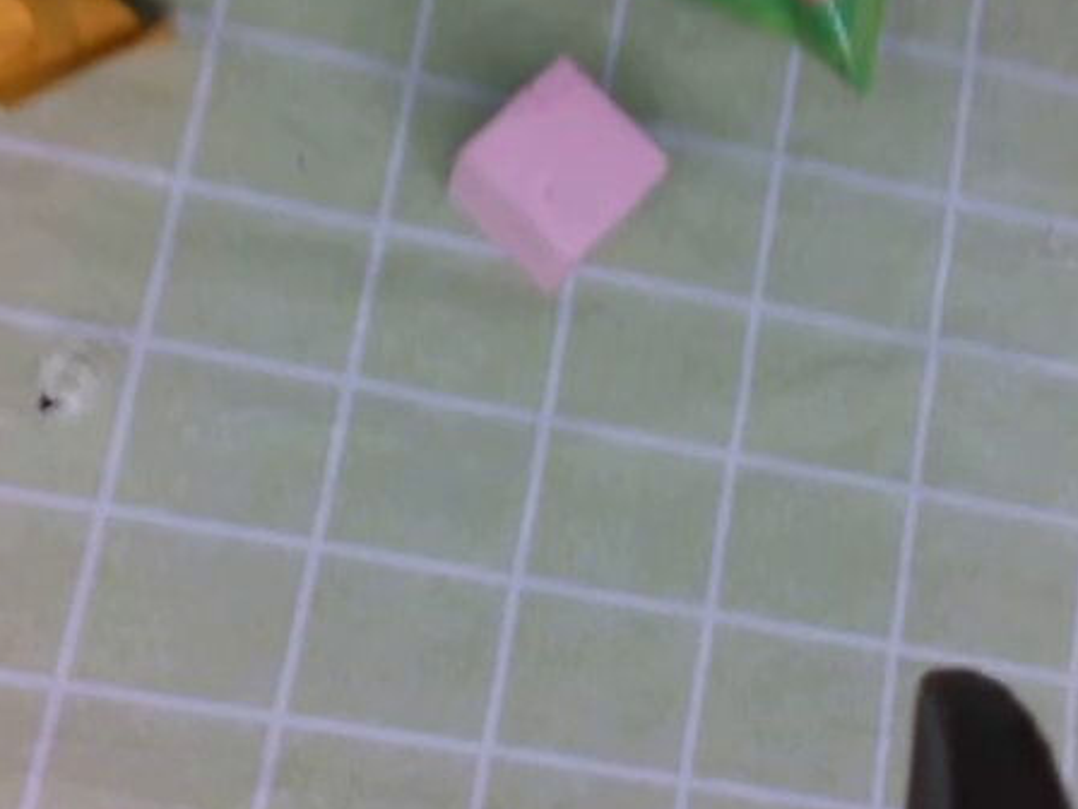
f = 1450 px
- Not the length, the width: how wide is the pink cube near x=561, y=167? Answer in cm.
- 4.4 cm
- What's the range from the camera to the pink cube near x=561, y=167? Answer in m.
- 0.328 m
